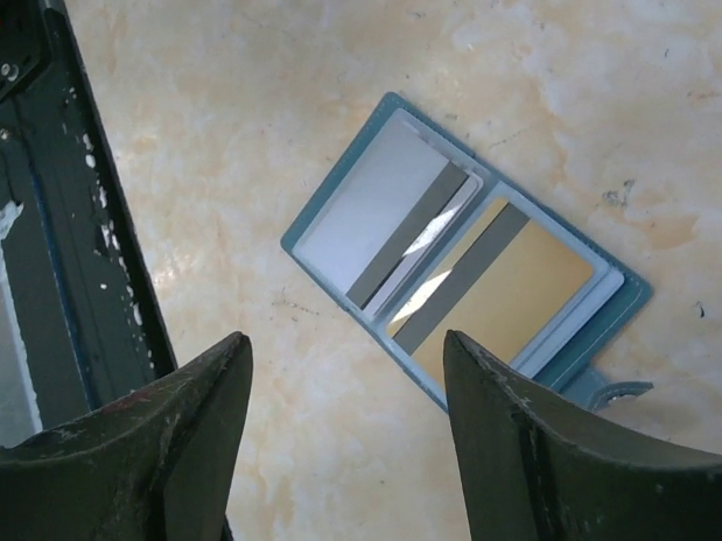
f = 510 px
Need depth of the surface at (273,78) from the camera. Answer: In camera coordinates, the surface at (273,78) has a depth of 30.5 centimeters.
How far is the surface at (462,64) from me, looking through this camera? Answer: The photo places the surface at (462,64) at a depth of 25.4 centimeters.
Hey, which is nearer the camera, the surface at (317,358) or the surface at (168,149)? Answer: From the camera's viewpoint, the closer of the surface at (317,358) and the surface at (168,149) is the surface at (317,358).
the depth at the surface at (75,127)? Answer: In camera coordinates, the surface at (75,127) has a depth of 38.0 centimeters.
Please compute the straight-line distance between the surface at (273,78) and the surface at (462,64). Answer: The vector from the surface at (273,78) to the surface at (462,64) has a length of 11.7 centimeters.
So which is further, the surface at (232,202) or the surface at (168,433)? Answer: Of the two, the surface at (232,202) and the surface at (168,433), the farther is the surface at (232,202).
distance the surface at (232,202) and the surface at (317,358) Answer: The Euclidean distance from the surface at (232,202) to the surface at (317,358) measures 11.1 centimeters.
